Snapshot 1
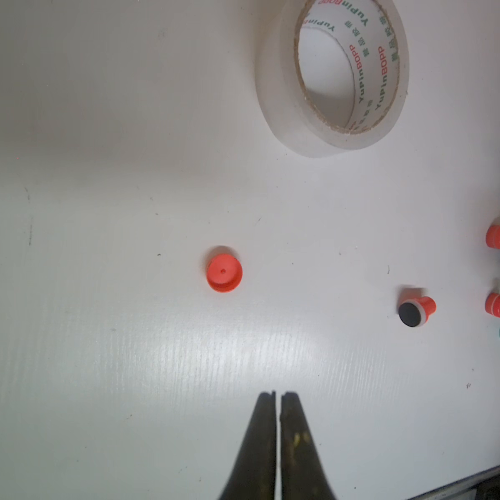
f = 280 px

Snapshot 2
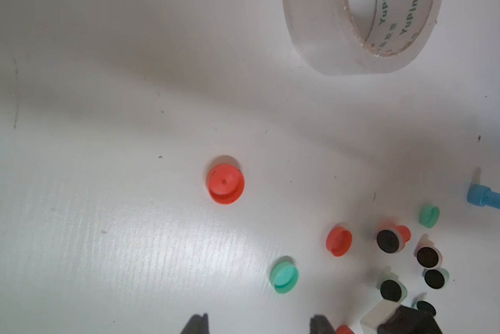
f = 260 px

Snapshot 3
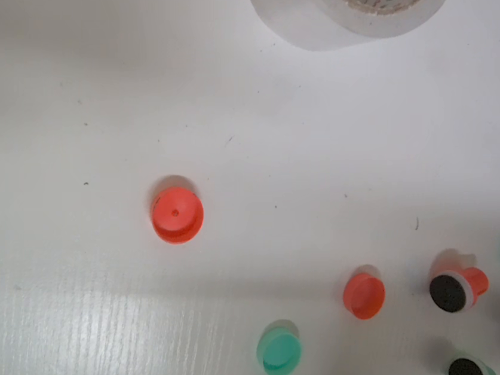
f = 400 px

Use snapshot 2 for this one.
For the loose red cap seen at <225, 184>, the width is 2.7 cm.
